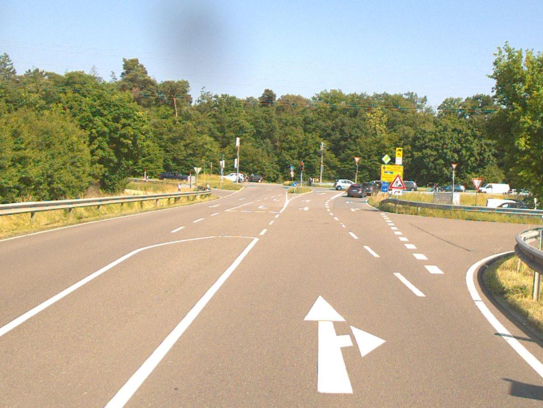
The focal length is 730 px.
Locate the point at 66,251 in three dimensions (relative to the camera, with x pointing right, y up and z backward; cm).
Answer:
(-449, -99, -1643)

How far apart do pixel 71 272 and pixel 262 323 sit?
18.1 ft

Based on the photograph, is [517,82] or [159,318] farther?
[517,82]

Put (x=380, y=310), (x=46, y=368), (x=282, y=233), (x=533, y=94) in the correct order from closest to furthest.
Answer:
(x=46, y=368) < (x=380, y=310) < (x=282, y=233) < (x=533, y=94)

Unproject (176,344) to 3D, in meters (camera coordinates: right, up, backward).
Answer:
(-0.92, -1.29, -7.18)

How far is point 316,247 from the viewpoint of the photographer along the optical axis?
18.9m

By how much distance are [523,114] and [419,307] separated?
3240cm

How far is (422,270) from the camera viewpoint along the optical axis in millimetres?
14028

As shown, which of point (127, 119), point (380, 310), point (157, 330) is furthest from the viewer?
point (127, 119)

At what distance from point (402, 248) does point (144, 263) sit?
7.92 metres

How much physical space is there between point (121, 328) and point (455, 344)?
3.53m

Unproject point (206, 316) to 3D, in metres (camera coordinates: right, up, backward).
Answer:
(-0.77, -1.26, -8.76)

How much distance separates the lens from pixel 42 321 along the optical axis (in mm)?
8294

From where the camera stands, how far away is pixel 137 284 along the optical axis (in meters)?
11.3

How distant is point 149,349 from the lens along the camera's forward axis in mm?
6999

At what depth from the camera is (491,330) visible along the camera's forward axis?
813cm

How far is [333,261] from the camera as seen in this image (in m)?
15.4

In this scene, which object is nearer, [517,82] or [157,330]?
[157,330]

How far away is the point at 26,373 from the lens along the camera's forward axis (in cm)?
619

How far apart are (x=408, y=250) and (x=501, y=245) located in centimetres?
432

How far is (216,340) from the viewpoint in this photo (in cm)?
743

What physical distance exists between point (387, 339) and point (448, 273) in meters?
6.50

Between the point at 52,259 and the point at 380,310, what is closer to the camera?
the point at 380,310
